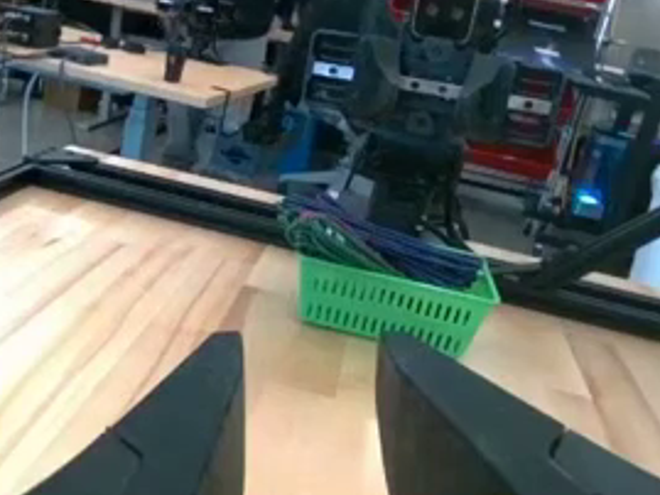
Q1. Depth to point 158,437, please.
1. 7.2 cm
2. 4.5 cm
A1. 1

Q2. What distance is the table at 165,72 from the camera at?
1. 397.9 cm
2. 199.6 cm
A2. 2

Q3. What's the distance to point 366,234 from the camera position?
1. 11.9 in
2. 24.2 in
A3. 2

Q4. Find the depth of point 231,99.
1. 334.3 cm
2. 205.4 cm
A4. 2

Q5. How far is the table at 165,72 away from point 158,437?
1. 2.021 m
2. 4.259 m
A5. 1

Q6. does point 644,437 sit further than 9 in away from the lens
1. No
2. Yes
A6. 2

